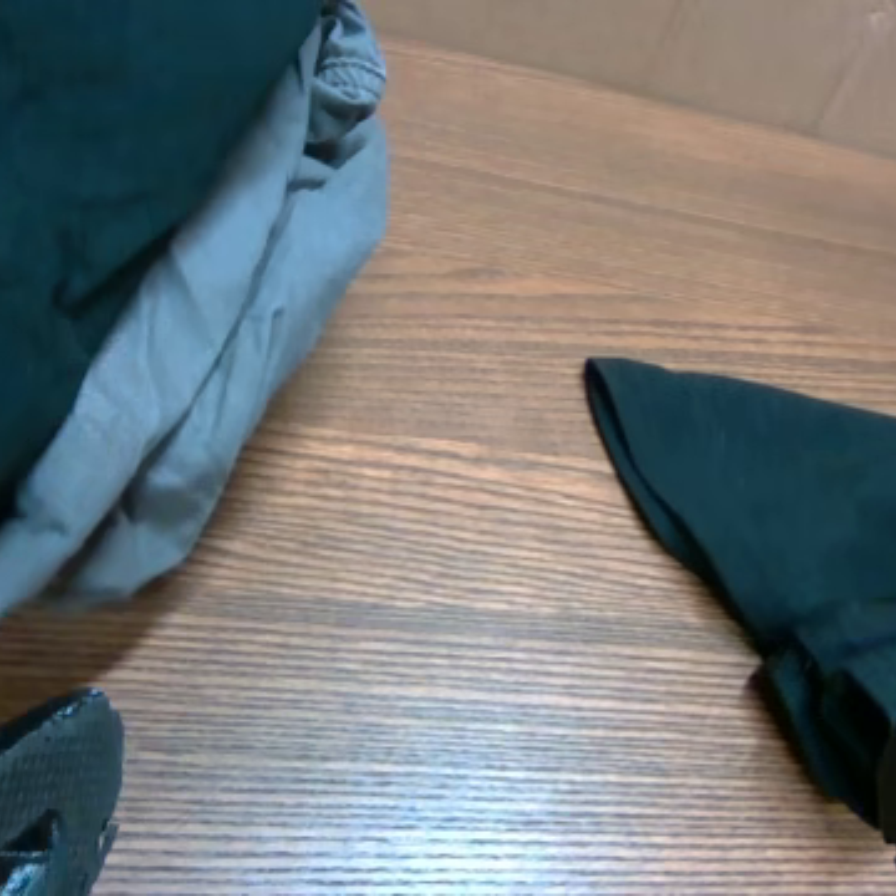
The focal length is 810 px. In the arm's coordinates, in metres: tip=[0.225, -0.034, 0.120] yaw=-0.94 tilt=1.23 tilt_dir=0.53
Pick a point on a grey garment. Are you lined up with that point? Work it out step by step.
Grey garment: pixel (225, 314)
Where the gripper would land if it went straight down: below the picture
Gap right in the picture ≈ -0.057 m
Gap up in the picture ≈ 0.113 m
Picture right, in the arm's axes = (cos(yaw), sin(yaw)) = (cos(-0.94), sin(-0.94)) = (0.590, -0.808)
Picture up, in the arm's axes = (-sin(yaw), cos(yaw)) = (0.808, 0.590)
Move = gap right × picture right + gap up × picture up = -0.057 × (0.590, -0.808) + 0.113 × (0.808, 0.590) = (0.058, 0.113) m
Goal = tip + move = (0.225, -0.034) + (0.058, 0.113) = (0.283, 0.079) m
Length of the move = √(0.058² + 0.113²) = 0.127 m
Lined up (within 0.02 m)? 0.127 ≥ 0.02, so no
